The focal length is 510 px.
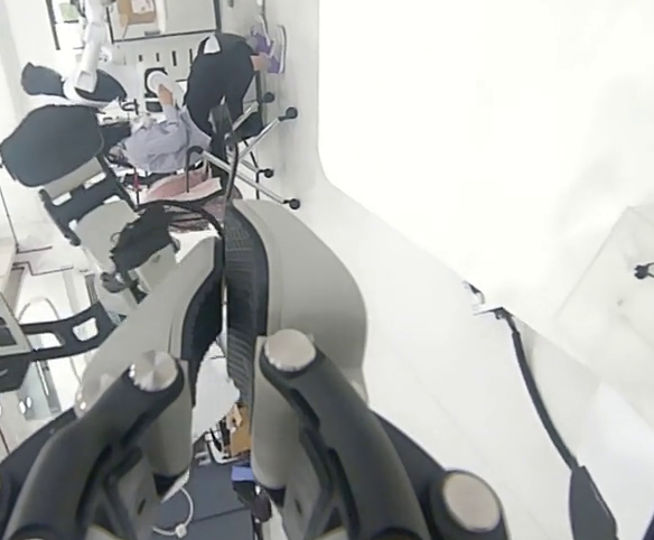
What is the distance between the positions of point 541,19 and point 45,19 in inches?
270.34

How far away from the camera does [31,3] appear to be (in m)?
5.274

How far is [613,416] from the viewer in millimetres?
801

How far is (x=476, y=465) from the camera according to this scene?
1773 mm

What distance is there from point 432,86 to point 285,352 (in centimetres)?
43.3

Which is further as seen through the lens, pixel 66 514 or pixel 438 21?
pixel 438 21

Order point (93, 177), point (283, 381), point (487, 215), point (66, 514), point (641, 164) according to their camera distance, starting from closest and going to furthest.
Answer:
point (66, 514)
point (283, 381)
point (93, 177)
point (641, 164)
point (487, 215)

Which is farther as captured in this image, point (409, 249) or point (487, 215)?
point (409, 249)

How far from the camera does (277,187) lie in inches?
125.25

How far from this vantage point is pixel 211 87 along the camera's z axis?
251.3cm

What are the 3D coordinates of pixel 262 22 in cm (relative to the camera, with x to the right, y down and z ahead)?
(-38.3, -143.4, 275.3)

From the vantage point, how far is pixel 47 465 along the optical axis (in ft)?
0.222

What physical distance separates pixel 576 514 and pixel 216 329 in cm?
96.1

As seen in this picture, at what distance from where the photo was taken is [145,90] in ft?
9.395

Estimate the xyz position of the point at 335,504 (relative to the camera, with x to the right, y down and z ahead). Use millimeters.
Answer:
(0, 33, 75)

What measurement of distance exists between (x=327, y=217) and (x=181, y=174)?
82.9 cm

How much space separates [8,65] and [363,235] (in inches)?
227.52

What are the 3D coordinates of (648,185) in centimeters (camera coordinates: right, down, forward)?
(17.3, -5.0, 32.0)

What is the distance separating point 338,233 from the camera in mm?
2437

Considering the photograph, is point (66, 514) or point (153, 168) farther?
point (153, 168)

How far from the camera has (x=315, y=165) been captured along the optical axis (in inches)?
99.95

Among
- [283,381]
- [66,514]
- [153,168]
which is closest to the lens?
[66,514]

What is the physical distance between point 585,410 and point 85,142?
4.309 feet
